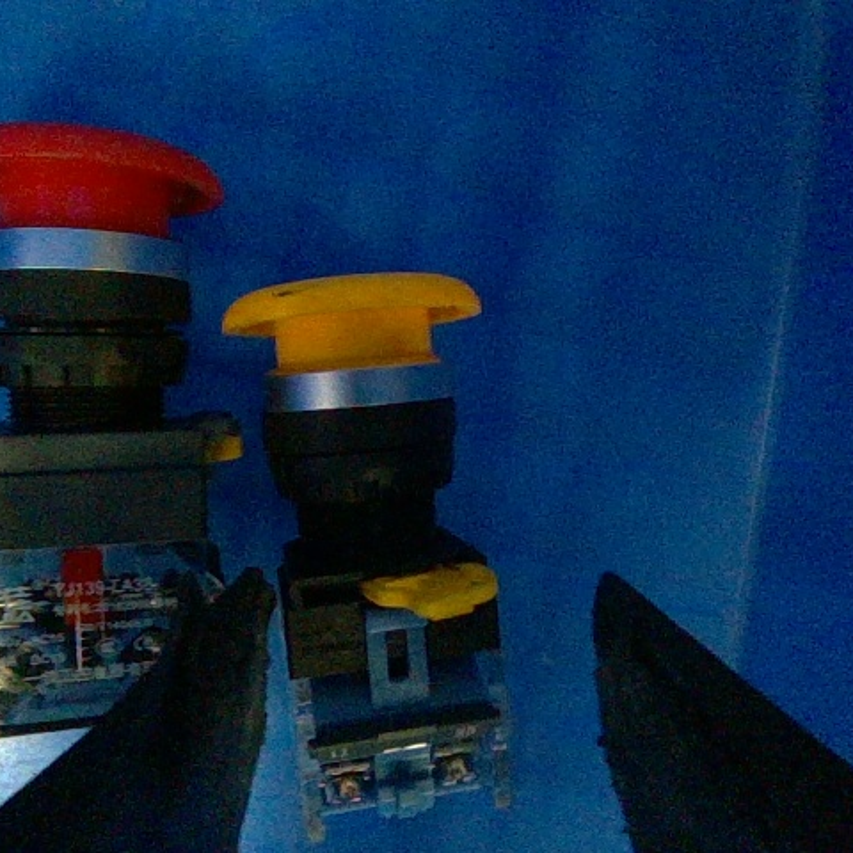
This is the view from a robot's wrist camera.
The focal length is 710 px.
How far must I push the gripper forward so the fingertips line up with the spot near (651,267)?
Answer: Roughly 0.080 m
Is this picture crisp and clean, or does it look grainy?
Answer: It looks grainy, with visible speckled noise in a fairly dim image.
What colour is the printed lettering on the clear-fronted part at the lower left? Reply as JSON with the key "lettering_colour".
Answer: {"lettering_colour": "white"}
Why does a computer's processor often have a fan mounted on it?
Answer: The fan moves heat away so that the processor doesn't overheat.
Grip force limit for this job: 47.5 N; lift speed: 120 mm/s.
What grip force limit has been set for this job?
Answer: The grip force limit is 47.5 N.
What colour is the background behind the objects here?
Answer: Plain blue
